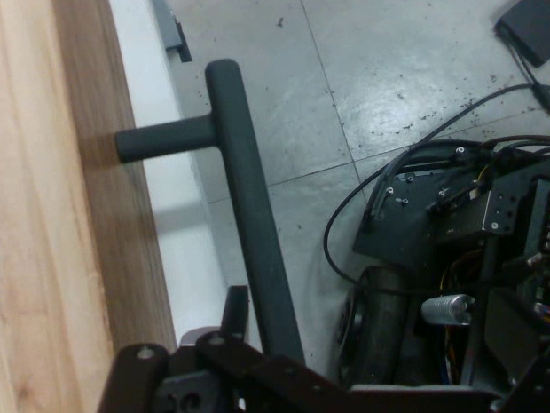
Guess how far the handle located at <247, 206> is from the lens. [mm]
208 mm
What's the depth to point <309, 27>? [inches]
35.7 in
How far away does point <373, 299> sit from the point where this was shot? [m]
0.681 m
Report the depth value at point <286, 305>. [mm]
207 mm
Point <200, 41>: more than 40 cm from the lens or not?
yes
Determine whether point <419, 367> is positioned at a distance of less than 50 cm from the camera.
no
